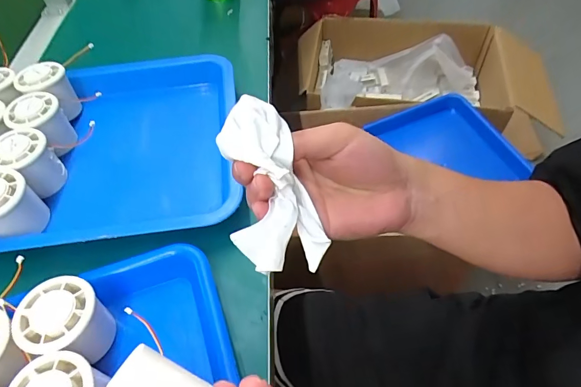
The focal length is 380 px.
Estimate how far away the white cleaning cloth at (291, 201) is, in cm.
24.4
